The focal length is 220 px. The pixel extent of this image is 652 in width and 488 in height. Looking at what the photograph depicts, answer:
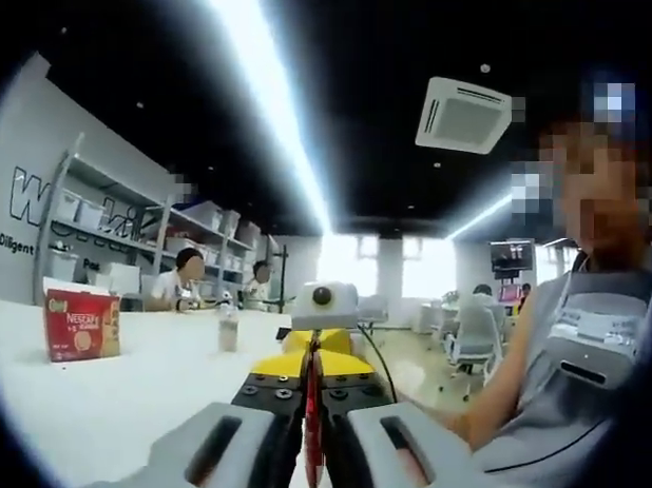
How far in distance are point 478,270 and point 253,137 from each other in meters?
5.547

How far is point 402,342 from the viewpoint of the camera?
3.789 m

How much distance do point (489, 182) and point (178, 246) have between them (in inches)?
187.78

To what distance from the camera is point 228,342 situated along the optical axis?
68.6 centimetres

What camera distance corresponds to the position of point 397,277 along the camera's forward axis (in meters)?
5.001

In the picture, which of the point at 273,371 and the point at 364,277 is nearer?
the point at 273,371

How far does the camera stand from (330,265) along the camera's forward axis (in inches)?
207.29

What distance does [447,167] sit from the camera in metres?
2.650

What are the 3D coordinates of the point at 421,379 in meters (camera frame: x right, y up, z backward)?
(1.064, -1.480, -1.951)

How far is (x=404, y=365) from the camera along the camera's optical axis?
250.4 centimetres

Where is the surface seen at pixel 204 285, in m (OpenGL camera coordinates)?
(-1.939, -0.648, -3.136)

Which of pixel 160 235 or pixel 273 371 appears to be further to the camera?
pixel 160 235

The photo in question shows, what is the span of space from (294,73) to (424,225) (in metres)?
4.361

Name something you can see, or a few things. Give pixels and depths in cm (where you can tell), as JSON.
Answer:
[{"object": "lettered white wall", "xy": [31, 194]}, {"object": "white table", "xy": [115, 399]}, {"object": "square air-conditioning vent", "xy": [463, 115], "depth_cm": 150.0}, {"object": "long light strip", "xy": [268, 99]}, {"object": "red coffee pouch", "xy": [313, 415]}, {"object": "white desk", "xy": [147, 384]}]

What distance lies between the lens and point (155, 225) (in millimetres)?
2455

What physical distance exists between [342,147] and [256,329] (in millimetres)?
2270

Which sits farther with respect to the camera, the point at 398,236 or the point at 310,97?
the point at 398,236

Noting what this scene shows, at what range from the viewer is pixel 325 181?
3439 mm
